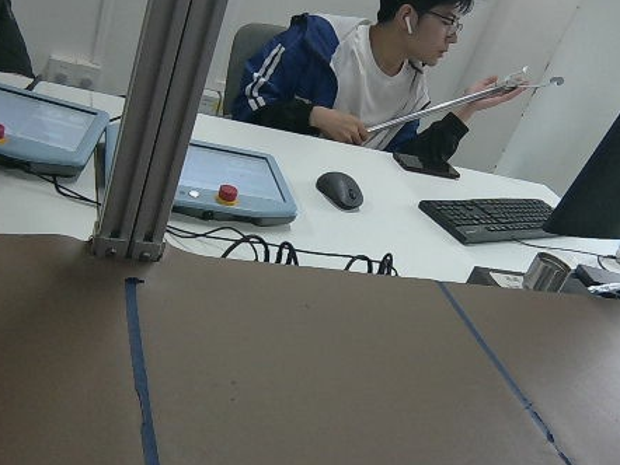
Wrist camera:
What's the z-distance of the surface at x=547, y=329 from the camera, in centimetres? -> approximately 84.3 centimeters
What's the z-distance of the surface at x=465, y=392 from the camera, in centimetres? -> approximately 66.6 centimeters
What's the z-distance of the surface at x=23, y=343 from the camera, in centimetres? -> approximately 53.2 centimeters
